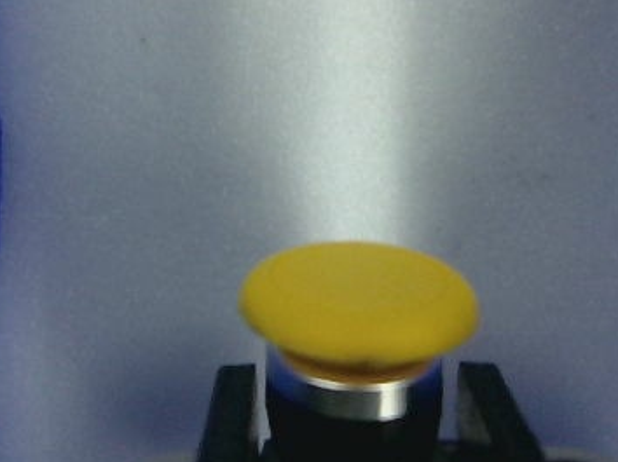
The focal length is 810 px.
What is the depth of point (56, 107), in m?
0.19
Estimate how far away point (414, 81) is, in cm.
18.5
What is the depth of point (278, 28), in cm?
18.4
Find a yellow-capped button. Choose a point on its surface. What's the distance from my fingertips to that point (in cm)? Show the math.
Where the fingertips would meet: pixel (356, 414), depth: about 16.0 cm
Yellow-capped button: pixel (350, 309), depth: about 13.9 cm
Ahead = object depth - fingertip depth = 13.9 - 16.0 = -2.1 cm
Right of the fingertips: about -0.3 cm
Down from the fingertips: about -2.6 cm
Distance = sqrt(ahead^2 + right^2 + down^2) = sqrt((-2.1)^2 + (-0.3)^2 + (-2.6)^2) = 3.4 cm
